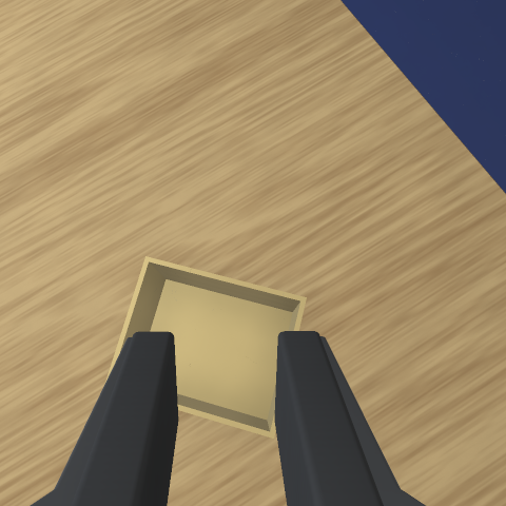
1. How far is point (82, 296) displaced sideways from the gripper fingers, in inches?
Left by 5.9 inches
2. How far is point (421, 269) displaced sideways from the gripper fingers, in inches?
Right by 7.8 inches
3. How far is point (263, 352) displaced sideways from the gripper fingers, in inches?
Right by 1.5 inches
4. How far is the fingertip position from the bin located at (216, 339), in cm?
Around 36.6 centimeters
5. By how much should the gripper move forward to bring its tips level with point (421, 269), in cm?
Around 34.8 centimeters
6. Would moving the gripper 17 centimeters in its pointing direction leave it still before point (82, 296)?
Yep
